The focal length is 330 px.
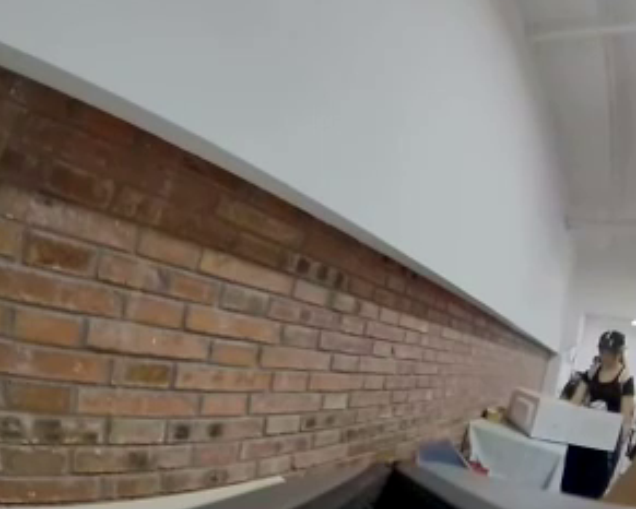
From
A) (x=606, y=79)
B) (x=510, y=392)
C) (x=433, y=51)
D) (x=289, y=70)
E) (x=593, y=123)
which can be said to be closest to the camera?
(x=289, y=70)

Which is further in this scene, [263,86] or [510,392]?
[510,392]

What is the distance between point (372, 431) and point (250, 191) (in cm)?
88.7

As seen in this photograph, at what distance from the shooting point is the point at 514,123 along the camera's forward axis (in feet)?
4.978

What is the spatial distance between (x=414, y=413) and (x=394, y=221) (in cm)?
87.4

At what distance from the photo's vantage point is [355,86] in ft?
2.333

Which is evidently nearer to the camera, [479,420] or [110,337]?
[110,337]

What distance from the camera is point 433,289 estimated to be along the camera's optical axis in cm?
128.0

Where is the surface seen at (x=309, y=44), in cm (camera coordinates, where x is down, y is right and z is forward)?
(-41.3, -2.8, 61.6)

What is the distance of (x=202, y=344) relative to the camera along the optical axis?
655mm

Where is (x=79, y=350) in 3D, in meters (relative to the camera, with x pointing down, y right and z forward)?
(0.149, -0.415, 0.506)

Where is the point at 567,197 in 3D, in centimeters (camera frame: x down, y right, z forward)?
(-71.6, 265.1, 298.4)

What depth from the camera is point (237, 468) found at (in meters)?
0.694

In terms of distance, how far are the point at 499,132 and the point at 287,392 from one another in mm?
1407

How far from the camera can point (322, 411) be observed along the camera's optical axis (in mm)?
880

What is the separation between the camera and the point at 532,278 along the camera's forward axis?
1977mm

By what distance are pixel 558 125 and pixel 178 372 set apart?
300.9 centimetres

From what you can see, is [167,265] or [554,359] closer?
[167,265]

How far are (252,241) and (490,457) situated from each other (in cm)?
183.3

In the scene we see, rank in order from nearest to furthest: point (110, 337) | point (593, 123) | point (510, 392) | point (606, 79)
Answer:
1. point (110, 337)
2. point (606, 79)
3. point (593, 123)
4. point (510, 392)

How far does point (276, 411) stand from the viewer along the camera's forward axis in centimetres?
77.5

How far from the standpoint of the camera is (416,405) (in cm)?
124.1

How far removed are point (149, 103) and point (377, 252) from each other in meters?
0.744
